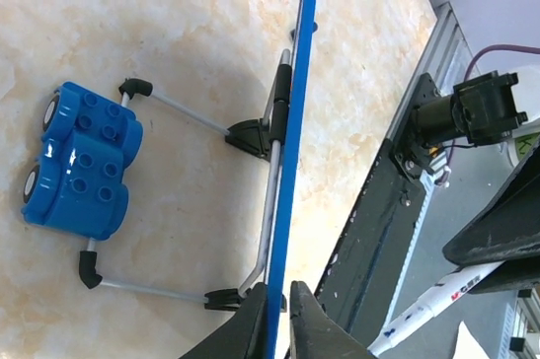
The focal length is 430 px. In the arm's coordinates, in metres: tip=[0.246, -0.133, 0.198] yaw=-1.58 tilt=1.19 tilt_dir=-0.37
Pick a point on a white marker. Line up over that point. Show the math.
White marker: pixel (456, 283)
Where the gripper would land: (94, 302)
Error right in the picture ≈ 0.066 m
Error up in the picture ≈ 0.005 m
Picture right, in the arm's axes = (cos(yaw), sin(yaw)) = (cos(-1.58), sin(-1.58)) = (-0.009, -1.000)
Picture up, in the arm's axes = (-sin(yaw), cos(yaw)) = (1.000, -0.009)
Move = error right · picture right + error up · picture up = 0.066 · (-0.009, -1.000) + 0.005 · (1.000, -0.009) = (0.004, -0.066) m
Goal = tip + move = (0.246, -0.133) + (0.004, -0.066) = (0.250, -0.199) m
Length of the move = √(0.004² + (-0.066)²) = 0.066 m
Already lined up (within 0.02 m)? 0.066 ≥ 0.02, so no
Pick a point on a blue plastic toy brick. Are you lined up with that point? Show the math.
Blue plastic toy brick: pixel (76, 194)
Where the gripper would land: (94, 302)
Error right in the picture ≈ -0.030 m
Error up in the picture ≈ 0.061 m
Picture right, in the arm's axes = (cos(yaw), sin(yaw)) = (cos(-1.58), sin(-1.58)) = (-0.009, -1.000)
Picture up, in the arm's axes = (-sin(yaw), cos(yaw)) = (1.000, -0.009)
Move = error right · picture right + error up · picture up = -0.030 · (-0.009, -1.000) + 0.061 · (1.000, -0.009) = (0.061, 0.029) m
Goal = tip + move = (0.246, -0.133) + (0.061, 0.029) = (0.307, -0.104) m
Length of the move = √(0.061² + 0.029²) = 0.068 m
Lined up (within 0.02 m)? 0.068 ≥ 0.02, so no
